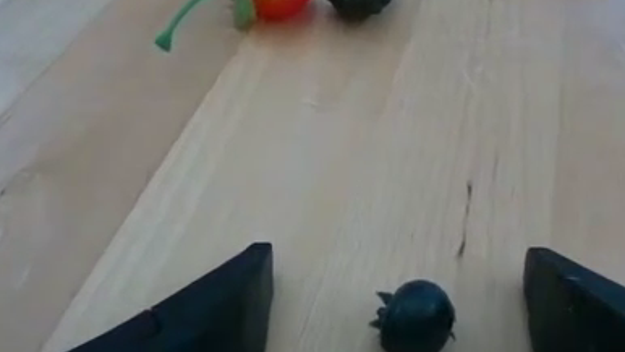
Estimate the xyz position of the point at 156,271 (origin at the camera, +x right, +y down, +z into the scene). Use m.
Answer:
(-0.026, 0.016, 0.092)

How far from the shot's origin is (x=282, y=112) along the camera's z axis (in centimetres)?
11.5

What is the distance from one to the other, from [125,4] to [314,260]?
9.1cm

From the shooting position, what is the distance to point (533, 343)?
9.6 centimetres

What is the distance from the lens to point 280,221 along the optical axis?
9.7 cm

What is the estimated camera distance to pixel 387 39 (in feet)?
0.433

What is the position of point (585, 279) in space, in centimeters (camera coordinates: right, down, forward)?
(4.6, 1.7, 8.4)

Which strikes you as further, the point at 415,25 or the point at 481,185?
the point at 415,25

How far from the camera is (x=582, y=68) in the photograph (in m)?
0.122

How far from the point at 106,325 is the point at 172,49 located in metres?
0.069

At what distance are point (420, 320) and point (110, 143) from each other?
0.071 metres

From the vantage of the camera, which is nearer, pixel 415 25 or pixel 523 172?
pixel 523 172

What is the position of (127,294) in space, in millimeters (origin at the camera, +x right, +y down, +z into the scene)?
(-31, 20, 89)

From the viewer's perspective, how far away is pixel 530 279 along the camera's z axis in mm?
99

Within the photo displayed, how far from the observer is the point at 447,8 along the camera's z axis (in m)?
0.139

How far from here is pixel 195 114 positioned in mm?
114

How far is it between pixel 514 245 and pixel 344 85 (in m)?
0.053

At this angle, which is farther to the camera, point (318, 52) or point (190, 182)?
point (318, 52)

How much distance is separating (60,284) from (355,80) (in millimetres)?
73

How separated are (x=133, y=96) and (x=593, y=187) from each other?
0.324 ft

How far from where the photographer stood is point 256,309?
3.44 inches
